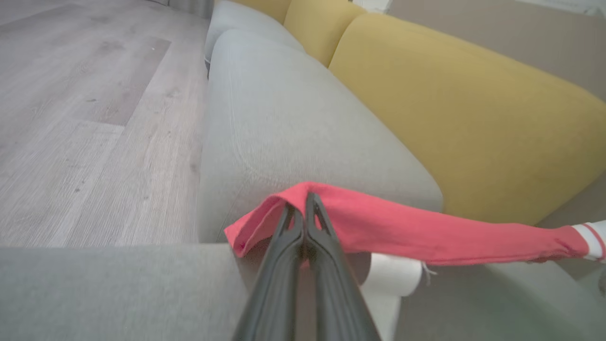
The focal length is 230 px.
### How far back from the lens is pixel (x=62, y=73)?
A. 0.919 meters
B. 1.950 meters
A.

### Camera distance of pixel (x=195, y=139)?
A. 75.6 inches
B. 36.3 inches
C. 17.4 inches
B.

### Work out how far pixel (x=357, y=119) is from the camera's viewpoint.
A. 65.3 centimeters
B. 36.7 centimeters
A.

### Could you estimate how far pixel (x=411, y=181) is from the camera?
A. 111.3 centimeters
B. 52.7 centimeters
B.

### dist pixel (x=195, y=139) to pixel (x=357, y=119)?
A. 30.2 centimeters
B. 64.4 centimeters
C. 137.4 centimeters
B.

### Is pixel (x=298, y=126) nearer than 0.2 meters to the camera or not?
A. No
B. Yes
A.

